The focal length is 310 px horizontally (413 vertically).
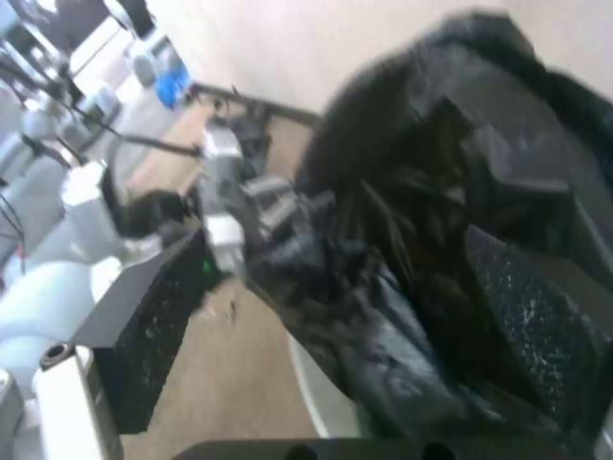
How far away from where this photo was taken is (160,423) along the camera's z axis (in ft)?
2.524

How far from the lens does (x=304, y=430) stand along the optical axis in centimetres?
59.3
